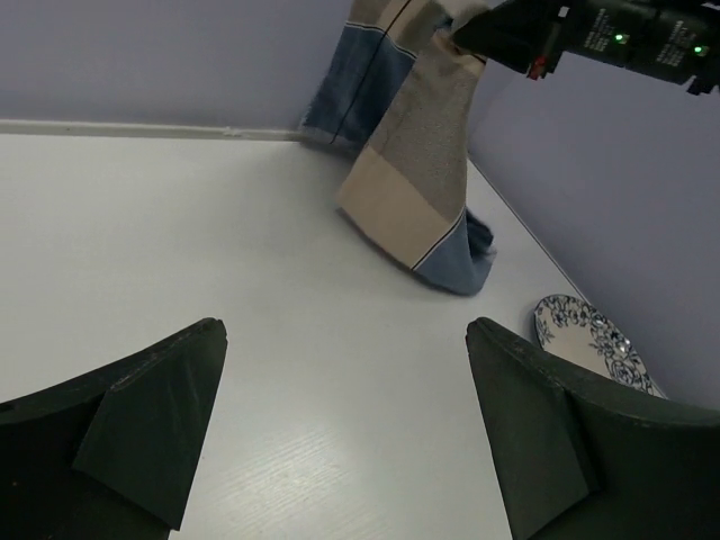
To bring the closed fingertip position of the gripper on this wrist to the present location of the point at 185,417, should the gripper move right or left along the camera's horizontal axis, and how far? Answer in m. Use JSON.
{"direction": "left", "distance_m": 0.042}

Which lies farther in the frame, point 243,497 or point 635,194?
point 635,194

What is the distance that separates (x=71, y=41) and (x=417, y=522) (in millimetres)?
614

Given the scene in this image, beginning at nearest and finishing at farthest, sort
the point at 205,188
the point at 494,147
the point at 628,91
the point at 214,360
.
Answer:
the point at 214,360 < the point at 205,188 < the point at 628,91 < the point at 494,147

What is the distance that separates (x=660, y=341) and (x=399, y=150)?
57.6cm

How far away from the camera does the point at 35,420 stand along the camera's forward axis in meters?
0.066

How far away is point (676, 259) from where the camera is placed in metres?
0.709

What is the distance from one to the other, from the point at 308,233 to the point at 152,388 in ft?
1.605

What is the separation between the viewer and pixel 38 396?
0.083m

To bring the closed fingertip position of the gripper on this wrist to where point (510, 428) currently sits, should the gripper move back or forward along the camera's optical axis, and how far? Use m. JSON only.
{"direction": "back", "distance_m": 0.039}

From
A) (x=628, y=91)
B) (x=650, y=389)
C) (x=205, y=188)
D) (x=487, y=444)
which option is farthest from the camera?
(x=628, y=91)

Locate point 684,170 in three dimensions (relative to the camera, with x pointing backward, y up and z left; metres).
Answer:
(-0.682, 0.166, -0.503)

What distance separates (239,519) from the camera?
351 mm

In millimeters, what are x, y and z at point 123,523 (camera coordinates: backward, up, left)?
(-87, -50, 48)

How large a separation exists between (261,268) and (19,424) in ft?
1.499

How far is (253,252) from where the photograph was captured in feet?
1.714

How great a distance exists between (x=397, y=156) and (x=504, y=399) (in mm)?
460

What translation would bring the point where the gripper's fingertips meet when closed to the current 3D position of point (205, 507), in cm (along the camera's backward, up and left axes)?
(-19.6, -16.7, 11.9)

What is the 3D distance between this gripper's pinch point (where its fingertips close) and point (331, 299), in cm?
38.1

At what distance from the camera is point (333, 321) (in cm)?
51.0

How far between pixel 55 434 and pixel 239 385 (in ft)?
1.194

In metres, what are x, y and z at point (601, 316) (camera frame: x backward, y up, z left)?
(-0.723, -0.066, -0.394)

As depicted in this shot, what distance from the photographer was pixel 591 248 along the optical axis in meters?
0.813

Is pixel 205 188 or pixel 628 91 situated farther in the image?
pixel 628 91

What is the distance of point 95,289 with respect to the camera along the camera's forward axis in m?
0.413

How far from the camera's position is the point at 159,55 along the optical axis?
529 mm

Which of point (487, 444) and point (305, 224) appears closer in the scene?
point (487, 444)
